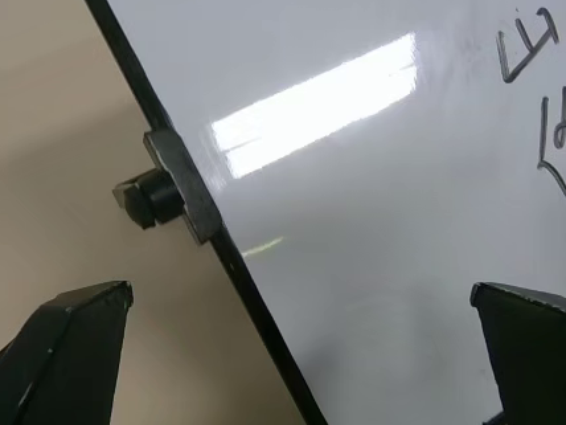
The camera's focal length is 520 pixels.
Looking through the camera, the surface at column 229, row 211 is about 12.1 cm away.
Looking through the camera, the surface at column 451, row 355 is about 13.4 cm away.
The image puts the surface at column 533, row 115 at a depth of 15.0 cm.
